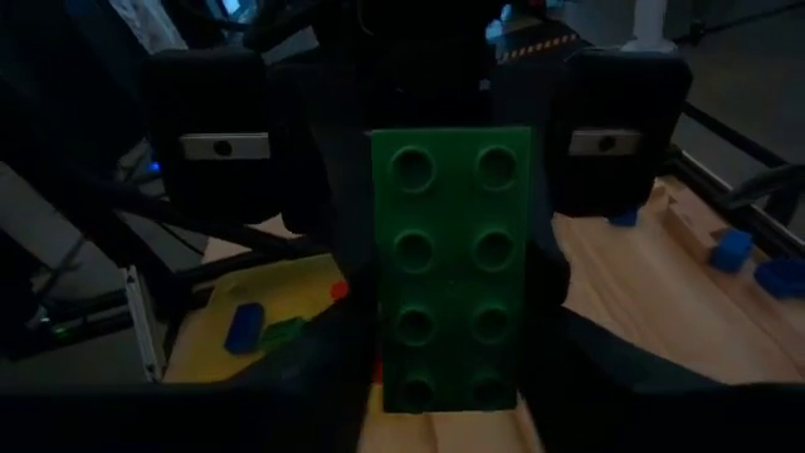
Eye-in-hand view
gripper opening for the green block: 1.2 inches.
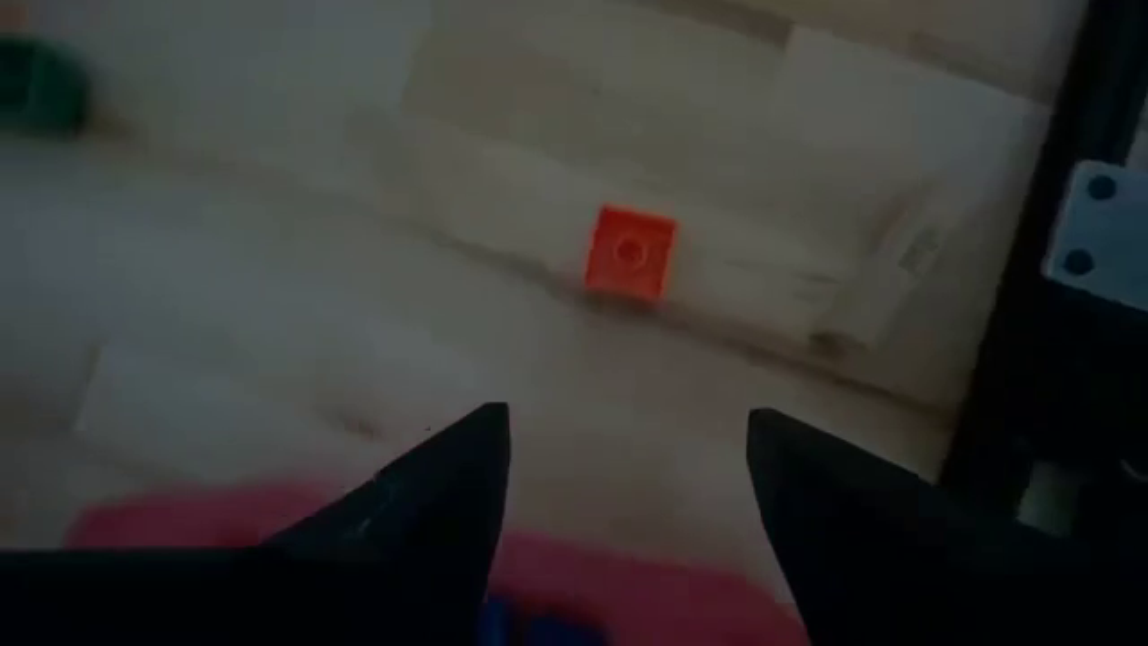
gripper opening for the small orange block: 1.3 inches.
